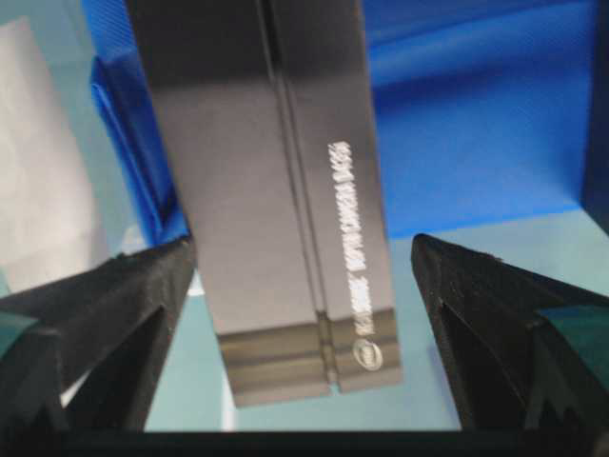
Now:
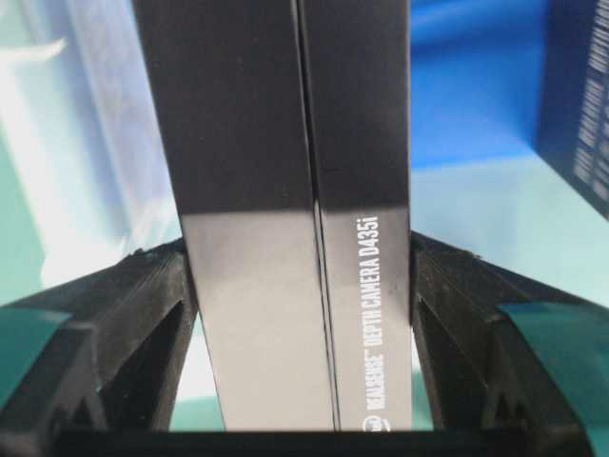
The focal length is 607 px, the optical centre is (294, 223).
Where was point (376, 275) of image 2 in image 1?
moved
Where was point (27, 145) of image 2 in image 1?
out of view
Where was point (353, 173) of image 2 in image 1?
out of view
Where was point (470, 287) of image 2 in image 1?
on the gripper
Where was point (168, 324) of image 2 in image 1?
on the gripper
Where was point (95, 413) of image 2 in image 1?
on the gripper
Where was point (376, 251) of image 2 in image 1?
moved
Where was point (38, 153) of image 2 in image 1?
out of view
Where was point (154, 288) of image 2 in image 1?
on the gripper
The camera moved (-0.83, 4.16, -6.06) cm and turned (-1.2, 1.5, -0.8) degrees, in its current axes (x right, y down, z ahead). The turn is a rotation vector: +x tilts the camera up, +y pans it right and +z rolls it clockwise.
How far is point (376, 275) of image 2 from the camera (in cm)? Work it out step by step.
Match in image 1: it moved, so can't triangulate
Depth ≈ 14.3 cm
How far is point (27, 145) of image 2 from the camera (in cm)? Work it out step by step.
Match in image 1: out of view, so can't triangulate
Depth ≈ 17.8 cm
